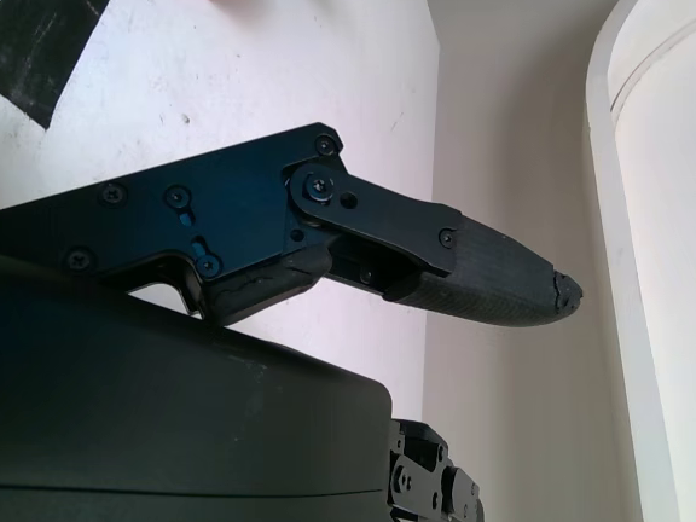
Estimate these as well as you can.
- Tell me whether point <523, 218> is closer to the camera than point <68, 227>.
- no
- Point <695, 221> and point <648, 133>: which one is nearer to the camera? Tell me briefly.
- Point <695, 221>.
- Can you tell how far point <236, 77> is from the camera? Tell me briefly.
- Approximately 29.5 cm.
- Is point <546, 181> nearer to the point the photo was taken from than point <111, 30>?
- no
- Between point <648, 133> and point <695, 221>, what's the distance? Tell me briefly.
- Around 28.5 cm.
- I need the actual distance from point <111, 30> to point <523, 218>, not the on-screen one. Tell me briefly.
- About 105.6 cm, straight-line.
- Work out how far point <546, 181> is from point <236, 77>. Tell me briefly.
- Around 102.2 cm.
